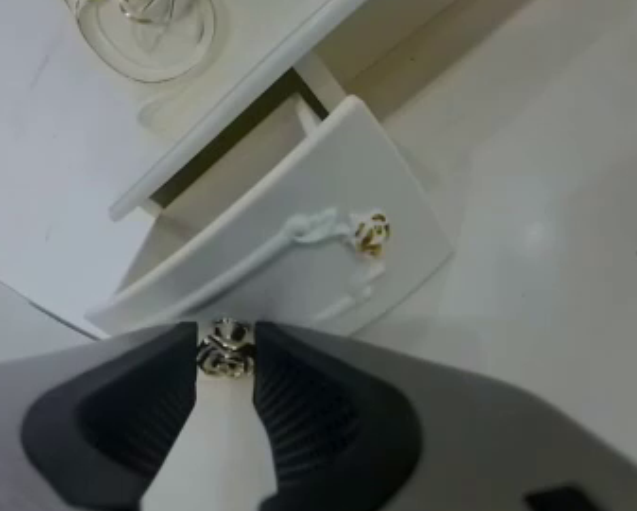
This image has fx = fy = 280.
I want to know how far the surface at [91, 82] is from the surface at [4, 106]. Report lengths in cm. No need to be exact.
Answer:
16 cm
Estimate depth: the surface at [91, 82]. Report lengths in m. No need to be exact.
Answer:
0.20 m
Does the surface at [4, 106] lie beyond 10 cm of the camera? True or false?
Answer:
true
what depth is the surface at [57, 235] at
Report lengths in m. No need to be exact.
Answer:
0.36 m
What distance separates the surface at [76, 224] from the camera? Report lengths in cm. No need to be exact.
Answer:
35 cm
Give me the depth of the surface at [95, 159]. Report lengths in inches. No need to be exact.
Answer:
11 in
